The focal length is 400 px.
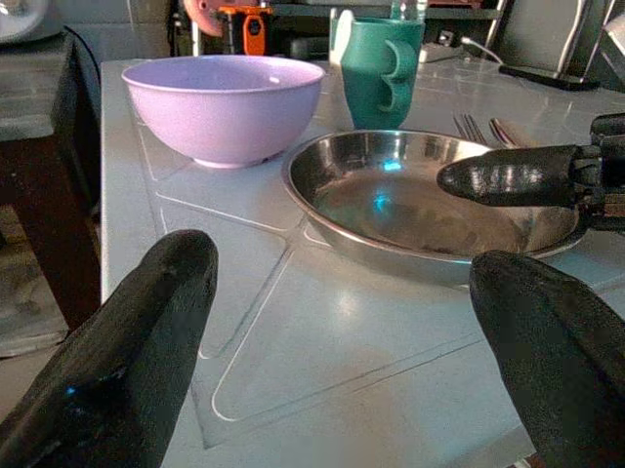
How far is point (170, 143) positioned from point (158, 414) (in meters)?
0.241

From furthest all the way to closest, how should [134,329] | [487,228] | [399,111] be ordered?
[399,111] → [487,228] → [134,329]

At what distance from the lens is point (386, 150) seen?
28.0cm

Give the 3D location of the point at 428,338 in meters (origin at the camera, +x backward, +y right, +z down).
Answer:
(-0.166, 0.047, 0.044)

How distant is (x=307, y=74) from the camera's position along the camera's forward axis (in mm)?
313

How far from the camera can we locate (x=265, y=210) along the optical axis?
0.247 meters

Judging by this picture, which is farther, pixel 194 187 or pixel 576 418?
pixel 194 187

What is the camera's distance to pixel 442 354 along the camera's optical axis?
15.9cm

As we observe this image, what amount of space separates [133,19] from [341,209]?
88.4 centimetres

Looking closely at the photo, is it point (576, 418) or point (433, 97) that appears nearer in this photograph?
point (576, 418)

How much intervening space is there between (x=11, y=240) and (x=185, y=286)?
105.9 centimetres

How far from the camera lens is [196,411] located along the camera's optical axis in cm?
13.3

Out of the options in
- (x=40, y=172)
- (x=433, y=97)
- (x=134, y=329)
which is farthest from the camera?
(x=433, y=97)

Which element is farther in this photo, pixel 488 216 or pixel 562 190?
pixel 488 216

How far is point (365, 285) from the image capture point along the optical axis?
193 millimetres

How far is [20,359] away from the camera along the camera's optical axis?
767 millimetres

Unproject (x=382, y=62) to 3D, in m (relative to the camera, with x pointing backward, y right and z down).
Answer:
(-0.310, 0.052, -0.135)

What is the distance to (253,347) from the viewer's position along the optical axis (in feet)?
0.519

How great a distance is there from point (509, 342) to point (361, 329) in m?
0.091

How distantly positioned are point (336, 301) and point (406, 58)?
0.211 metres

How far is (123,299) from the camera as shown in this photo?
0.067 meters

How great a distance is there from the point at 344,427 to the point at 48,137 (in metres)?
0.403

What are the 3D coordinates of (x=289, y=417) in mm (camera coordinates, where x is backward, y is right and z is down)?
(-134, -9, 62)
